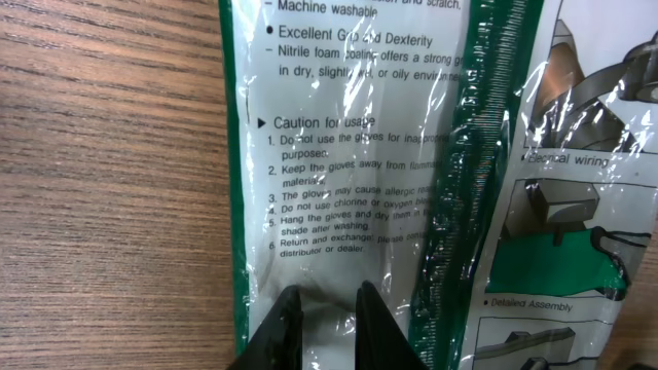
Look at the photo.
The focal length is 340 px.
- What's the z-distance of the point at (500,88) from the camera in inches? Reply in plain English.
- The estimated depth of the point at (500,88) from the camera is 3.4 inches.
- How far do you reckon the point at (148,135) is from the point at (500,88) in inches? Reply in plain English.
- The vector from the point at (148,135) to the point at (500,88) has a length of 3.5 inches.
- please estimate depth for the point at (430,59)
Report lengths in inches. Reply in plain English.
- Along the camera's viewing axis, the point at (430,59) is 3.2 inches out.
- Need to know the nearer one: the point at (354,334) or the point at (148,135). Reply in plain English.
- Of the point at (354,334) and the point at (148,135), the one in front from the camera's view is the point at (148,135).
